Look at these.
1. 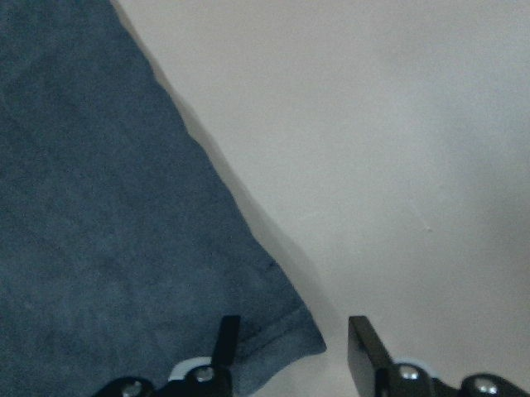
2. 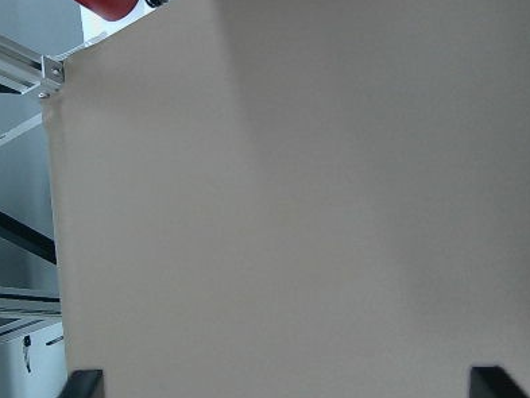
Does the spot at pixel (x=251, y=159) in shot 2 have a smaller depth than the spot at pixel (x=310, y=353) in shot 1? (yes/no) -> No.
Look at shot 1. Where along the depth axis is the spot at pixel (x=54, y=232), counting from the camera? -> ~17.5 cm.
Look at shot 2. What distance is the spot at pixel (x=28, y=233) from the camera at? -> ~137.1 cm.
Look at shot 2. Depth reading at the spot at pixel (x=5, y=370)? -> ~149.1 cm.
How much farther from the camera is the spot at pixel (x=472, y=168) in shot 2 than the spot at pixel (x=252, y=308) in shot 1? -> 23.9 cm.
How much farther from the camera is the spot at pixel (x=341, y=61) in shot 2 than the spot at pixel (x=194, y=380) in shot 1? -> 35.8 cm.
